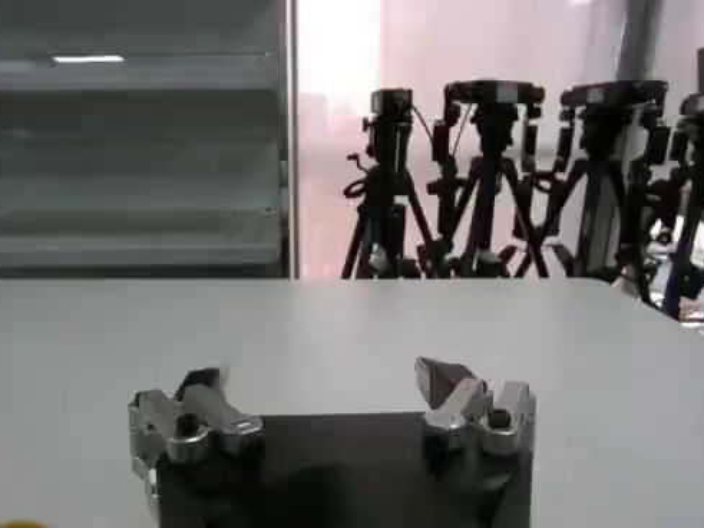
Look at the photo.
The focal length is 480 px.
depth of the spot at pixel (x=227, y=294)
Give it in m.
approx. 0.563 meters
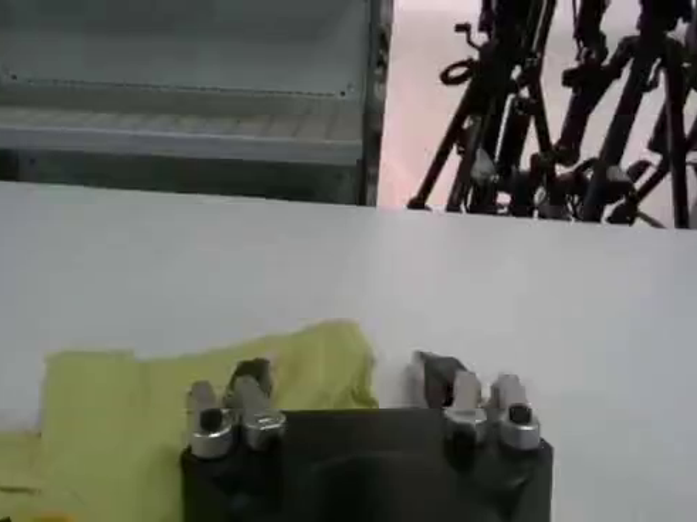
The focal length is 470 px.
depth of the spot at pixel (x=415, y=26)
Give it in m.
approx. 1.038 meters
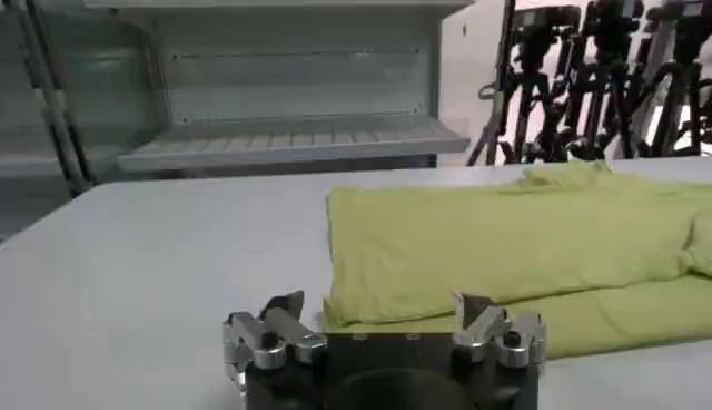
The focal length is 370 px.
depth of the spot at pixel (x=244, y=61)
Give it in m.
approx. 1.180 meters
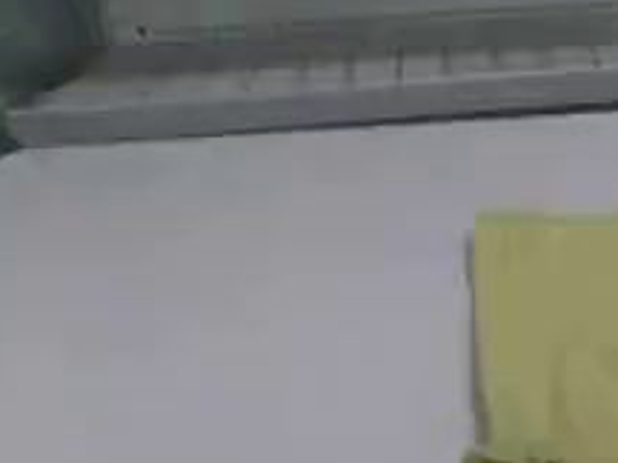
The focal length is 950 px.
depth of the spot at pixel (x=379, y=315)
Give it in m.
approx. 0.406 meters
